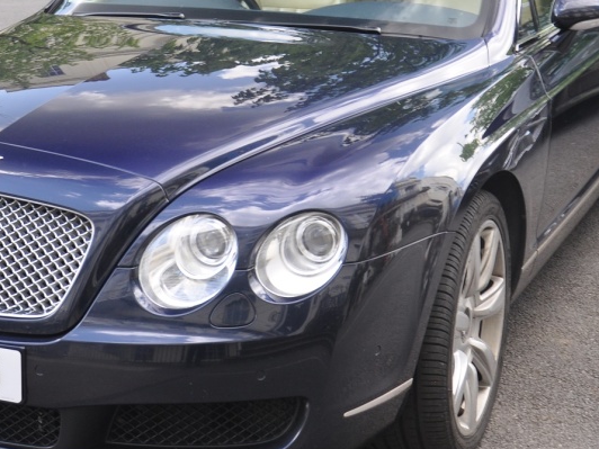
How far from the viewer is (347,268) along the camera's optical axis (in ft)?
10.4

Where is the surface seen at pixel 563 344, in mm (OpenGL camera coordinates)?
(940, -427, -4778)

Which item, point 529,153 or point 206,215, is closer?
point 206,215

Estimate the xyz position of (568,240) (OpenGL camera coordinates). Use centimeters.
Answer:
(121, -7, -601)

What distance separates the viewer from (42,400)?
10.4ft

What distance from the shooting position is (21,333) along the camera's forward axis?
3.14 meters

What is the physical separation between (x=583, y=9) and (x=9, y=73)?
78.5 inches

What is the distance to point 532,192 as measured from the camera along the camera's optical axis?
4.26 meters

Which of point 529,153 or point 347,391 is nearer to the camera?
point 347,391

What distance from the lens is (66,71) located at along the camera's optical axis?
12.8 ft

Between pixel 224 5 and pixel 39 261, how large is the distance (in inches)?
69.8

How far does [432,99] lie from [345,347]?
93cm

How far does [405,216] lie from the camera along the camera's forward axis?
334 cm

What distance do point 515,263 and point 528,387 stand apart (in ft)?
1.50

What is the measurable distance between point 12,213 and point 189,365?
58 centimetres

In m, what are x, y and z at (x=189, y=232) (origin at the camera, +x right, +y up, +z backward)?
(-0.26, -0.02, -3.16)

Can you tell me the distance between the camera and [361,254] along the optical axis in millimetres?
3211

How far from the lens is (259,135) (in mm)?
3407

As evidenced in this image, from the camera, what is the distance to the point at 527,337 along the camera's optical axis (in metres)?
4.85

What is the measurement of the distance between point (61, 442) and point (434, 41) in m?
1.85

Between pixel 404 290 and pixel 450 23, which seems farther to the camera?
pixel 450 23
